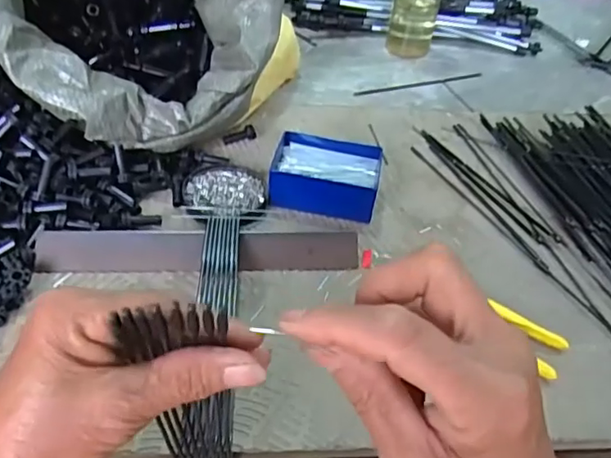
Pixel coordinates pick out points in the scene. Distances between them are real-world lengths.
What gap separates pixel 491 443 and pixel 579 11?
116.7 cm

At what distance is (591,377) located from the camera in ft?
1.50

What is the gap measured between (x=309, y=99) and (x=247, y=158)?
0.540ft

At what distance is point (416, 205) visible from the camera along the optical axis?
61.1cm

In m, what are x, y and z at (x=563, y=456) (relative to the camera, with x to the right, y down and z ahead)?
(0.196, 0.173, 0.426)

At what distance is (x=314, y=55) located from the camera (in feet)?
2.84

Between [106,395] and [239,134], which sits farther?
[239,134]

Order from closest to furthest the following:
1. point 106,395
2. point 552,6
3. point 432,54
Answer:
point 106,395
point 432,54
point 552,6

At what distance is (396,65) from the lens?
880 millimetres

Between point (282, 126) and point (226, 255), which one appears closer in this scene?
point (226, 255)

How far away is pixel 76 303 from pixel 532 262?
0.46 meters

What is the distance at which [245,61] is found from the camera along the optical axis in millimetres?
581

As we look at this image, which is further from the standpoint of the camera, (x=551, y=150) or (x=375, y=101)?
(x=375, y=101)

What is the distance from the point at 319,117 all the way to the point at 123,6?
28.2cm

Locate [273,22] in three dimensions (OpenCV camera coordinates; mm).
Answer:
(-33, -219, 592)

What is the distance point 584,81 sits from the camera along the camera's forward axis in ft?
2.99

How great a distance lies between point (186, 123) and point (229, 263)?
0.542 feet

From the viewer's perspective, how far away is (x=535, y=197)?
636mm

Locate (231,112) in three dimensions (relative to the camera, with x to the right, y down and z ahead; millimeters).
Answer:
(-81, -127, 610)

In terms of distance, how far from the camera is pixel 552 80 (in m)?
0.90

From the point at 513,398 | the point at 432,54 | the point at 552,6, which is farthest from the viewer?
the point at 552,6

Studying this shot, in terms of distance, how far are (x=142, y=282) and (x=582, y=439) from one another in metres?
0.38

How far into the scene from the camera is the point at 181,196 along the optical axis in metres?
0.56
